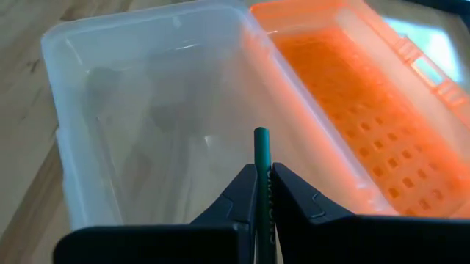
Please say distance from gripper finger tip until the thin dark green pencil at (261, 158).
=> ~1.3cm
